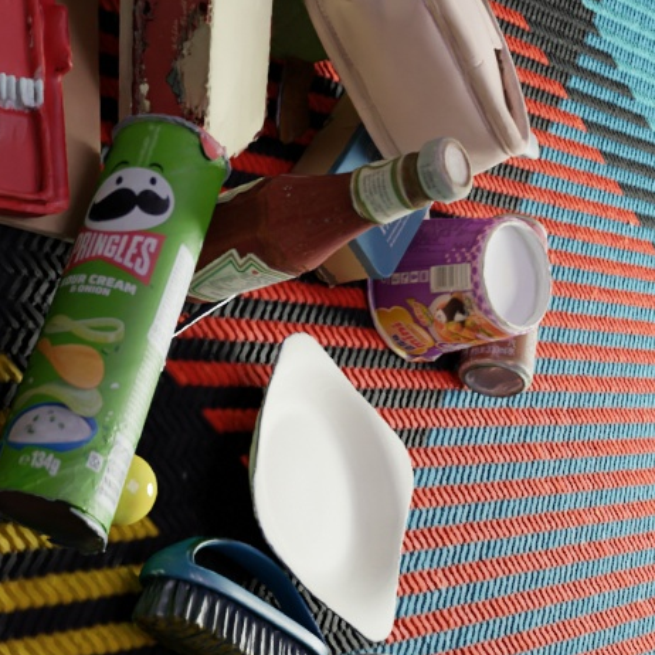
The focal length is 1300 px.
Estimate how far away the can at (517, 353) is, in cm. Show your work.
Endpoints: (534, 219), (490, 396)
Actual size ≈ 14.7 cm
Apparent size = √((534 − 490)² + (396 − 219)²) = 182 px
Depth = focal length × actual size / apparent size = 1300 × 14.7 / 182 = 105.0 cm
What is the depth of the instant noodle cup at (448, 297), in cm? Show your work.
Endpoints: (367, 288), (551, 288)
Actual size ≈ 13.4 cm
Apparent size = 551 − 367 = 184 px
Depth = focal length × actual size / apparent size = 1300 × 13.4 / 184 = 94.7 cm
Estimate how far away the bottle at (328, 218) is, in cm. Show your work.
Endpoints: (198, 261), (471, 168)
Actual size ≈ 16.4 cm
Apparent size = √((471 − 198)² + (261 − 168)²) = 288 px
Depth = focal length × actual size / apparent size = 1300 × 16.4 / 288 = 74.0 cm
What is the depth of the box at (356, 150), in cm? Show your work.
Endpoints: (307, 146), (393, 270)
Actual size ≈ 10.8 cm
Apparent size = √((393 − 307)² + (270 − 146)²) = 151 px
Depth = focal length × actual size / apparent size = 1300 × 10.8 / 151 = 93.0 cm
